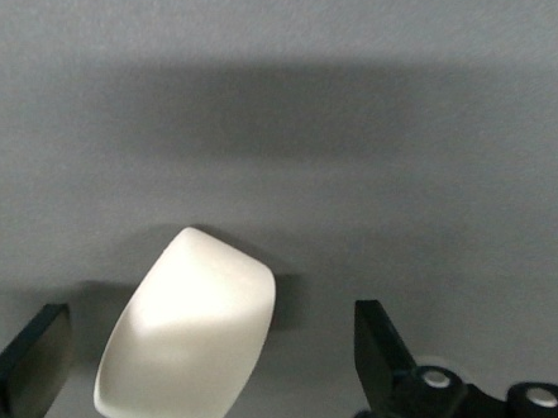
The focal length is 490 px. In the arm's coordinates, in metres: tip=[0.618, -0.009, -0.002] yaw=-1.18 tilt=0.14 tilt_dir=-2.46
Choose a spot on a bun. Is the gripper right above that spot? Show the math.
Bun: pixel (187, 340)
Spot straight below the gripper: (214, 334)
Error right in the picture: about -0.006 m
Error up in the picture: about 0.014 m
Picture right, in the arm's axes = (cos(yaw), sin(yaw)) = (cos(-1.18), sin(-1.18)) = (0.381, -0.925)
Picture up, in the arm's axes = (-sin(yaw), cos(yaw)) = (0.925, 0.381)
Move = error right * picture right + error up * picture up = -0.006 * (0.381, -0.925) + 0.014 * (0.925, 0.381) = (0.011, 0.011) m
New position = tip + move = (0.618, -0.009) + (0.011, 0.011) = (0.629, 0.002) m
Length of the move = sqrt(0.011^2 + 0.011^2) = 0.016 m
Lined up (within 0.02 m)? 0.016 < 0.02, so yes
